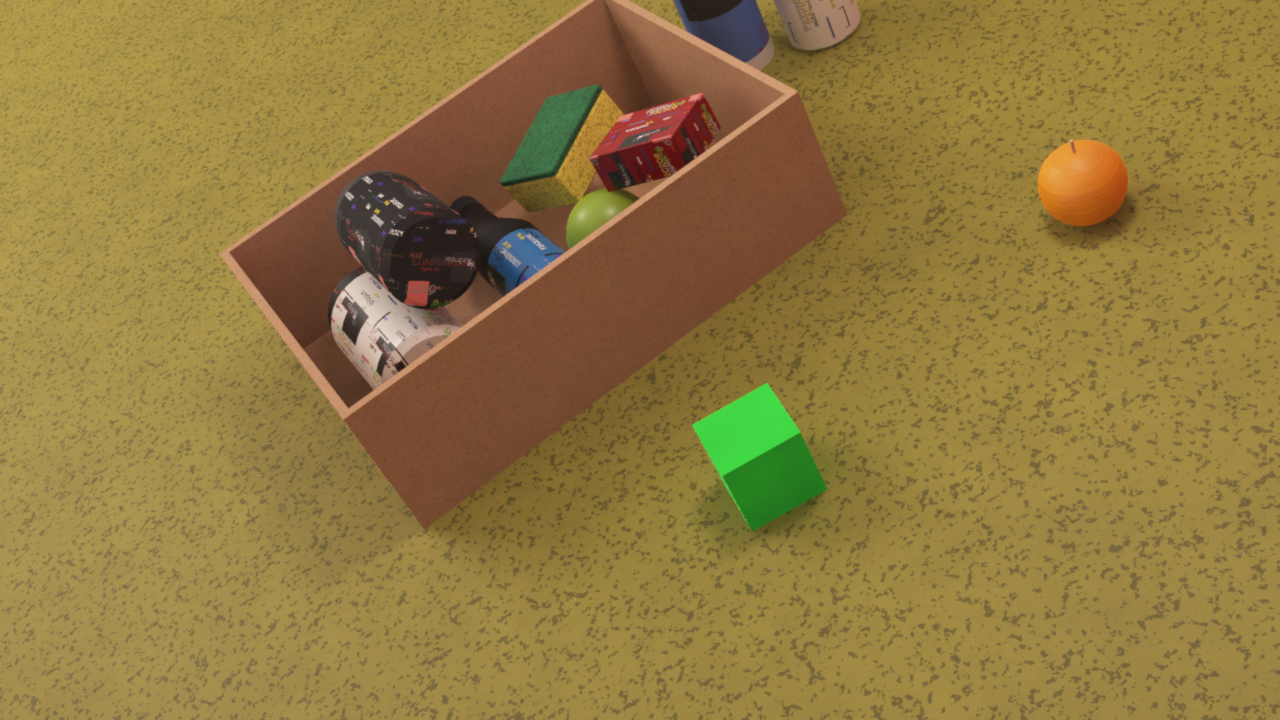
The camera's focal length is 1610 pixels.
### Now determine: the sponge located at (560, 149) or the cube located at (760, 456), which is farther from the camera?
sponge

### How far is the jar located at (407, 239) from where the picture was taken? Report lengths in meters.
1.16

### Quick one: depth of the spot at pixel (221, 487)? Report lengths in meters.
1.30

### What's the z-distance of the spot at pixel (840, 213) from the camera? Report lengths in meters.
1.23

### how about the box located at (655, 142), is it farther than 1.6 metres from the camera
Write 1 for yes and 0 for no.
0

